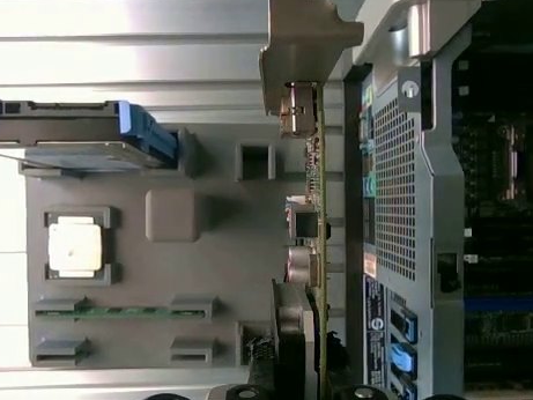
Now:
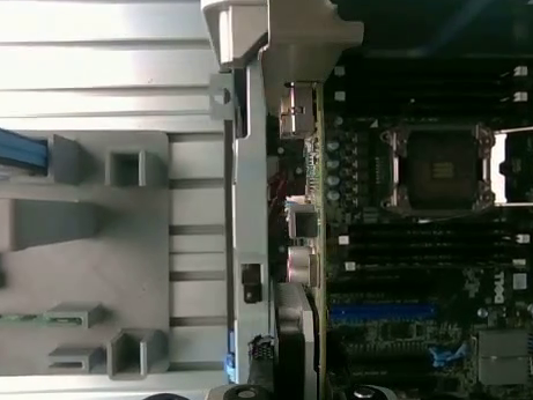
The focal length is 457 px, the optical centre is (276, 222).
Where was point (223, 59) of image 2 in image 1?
[413, 52]
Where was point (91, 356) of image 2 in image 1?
[213, 349]
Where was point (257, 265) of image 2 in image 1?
[453, 254]
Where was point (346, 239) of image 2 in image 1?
[470, 232]
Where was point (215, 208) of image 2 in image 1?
[330, 202]
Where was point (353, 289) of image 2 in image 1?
[470, 281]
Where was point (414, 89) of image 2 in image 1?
[531, 84]
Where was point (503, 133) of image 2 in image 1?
out of view
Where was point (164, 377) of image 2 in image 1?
hidden
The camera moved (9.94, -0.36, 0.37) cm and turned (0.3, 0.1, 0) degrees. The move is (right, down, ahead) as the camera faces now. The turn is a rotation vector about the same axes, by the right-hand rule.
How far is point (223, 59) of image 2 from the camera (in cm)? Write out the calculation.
Match in image 1: (413, 52)
Lens distortion: small
Corrected for the turn = (413, 52) rotated by (-0.3, -0.1, 0) degrees = (412, 55)
Disparity in x = 412 - 223 = 189 px
Pixels from centre = 412 - 276 = 136 px
Depth = (focal length · move right - pixels from centre · move ahead) / disparity = (457 · 9.94 - 136 · 0.37) / 189 = (4542.58 - 50.32) / 189 = 4492.26 / 189 = 23.8 cm
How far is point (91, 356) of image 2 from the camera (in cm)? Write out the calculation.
Match in image 1: (213, 349)
Lens distortion: small
Corrected for the turn = (213, 349) rotated by (-0.3, -0.1, 0) degrees = (212, 352)
Disparity in x = 212 - 91 = 121 px
Pixels from centre = 212 - 276 = -64 px
Depth = (focal length · move right - pixels from centre · move ahead) / disparity = (457 · 9.94 - (-64) · 0.37) / 121 = (4542.58 - (-23.68)) / 121 = 4566.26 / 121 = 37.7 cm
